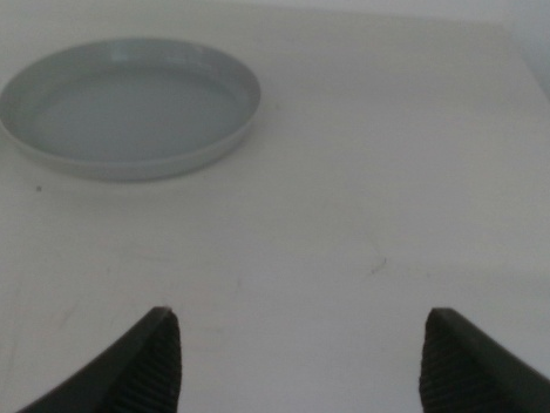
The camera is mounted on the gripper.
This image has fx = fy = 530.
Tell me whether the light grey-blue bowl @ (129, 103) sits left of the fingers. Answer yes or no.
yes
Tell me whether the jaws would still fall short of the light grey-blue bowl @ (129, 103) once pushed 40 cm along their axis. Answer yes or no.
no
